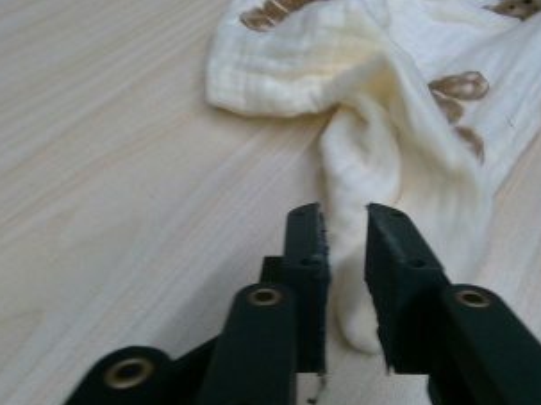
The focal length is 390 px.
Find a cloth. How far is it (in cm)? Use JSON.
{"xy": [438, 72], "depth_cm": 19.9}
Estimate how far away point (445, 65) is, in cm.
20.3
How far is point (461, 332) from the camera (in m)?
0.062
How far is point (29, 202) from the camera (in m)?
0.143
